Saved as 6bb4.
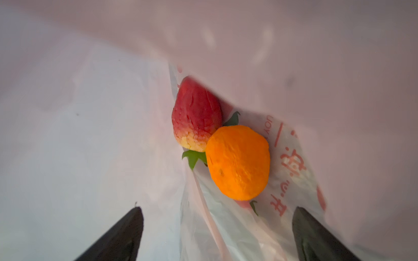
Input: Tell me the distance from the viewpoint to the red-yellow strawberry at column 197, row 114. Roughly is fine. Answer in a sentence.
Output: The red-yellow strawberry at column 197, row 114 sits about 16 centimetres away.
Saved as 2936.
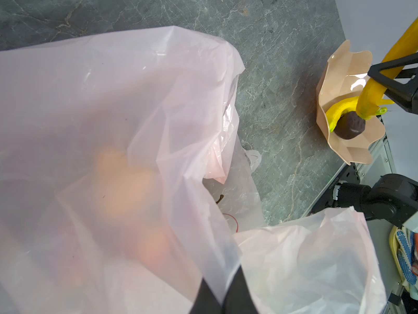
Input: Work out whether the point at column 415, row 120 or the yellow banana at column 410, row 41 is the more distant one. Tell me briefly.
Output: Farther: the point at column 415, row 120
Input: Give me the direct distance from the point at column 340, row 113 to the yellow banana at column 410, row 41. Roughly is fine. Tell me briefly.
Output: Close to 17 centimetres.
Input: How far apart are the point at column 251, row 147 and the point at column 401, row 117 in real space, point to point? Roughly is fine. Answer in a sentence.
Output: It comes to 55 centimetres.
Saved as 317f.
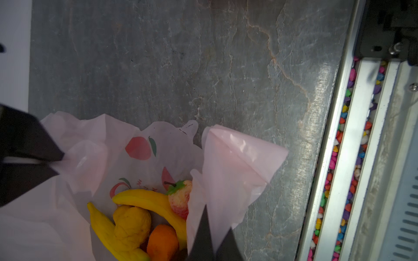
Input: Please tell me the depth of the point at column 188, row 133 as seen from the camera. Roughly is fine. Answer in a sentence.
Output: That's 27 centimetres.
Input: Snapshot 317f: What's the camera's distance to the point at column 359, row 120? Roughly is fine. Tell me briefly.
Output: 20 centimetres.
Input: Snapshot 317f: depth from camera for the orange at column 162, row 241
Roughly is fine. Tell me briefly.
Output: Looks like 26 centimetres.
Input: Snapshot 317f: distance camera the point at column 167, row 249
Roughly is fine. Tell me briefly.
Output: Around 25 centimetres.
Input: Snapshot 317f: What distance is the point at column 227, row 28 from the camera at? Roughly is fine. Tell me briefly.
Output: 24 centimetres from the camera.
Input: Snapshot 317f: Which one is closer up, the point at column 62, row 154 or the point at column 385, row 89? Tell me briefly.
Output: Closer: the point at column 62, row 154
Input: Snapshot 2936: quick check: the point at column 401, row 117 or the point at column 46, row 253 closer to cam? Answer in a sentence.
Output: The point at column 46, row 253 is nearer the lens.
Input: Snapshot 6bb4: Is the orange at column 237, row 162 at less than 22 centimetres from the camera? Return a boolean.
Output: true
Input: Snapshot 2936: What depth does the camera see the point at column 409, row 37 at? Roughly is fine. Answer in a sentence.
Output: The depth is 24 centimetres.
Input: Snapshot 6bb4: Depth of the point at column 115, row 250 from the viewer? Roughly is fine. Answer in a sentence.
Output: I'd say 8 centimetres.
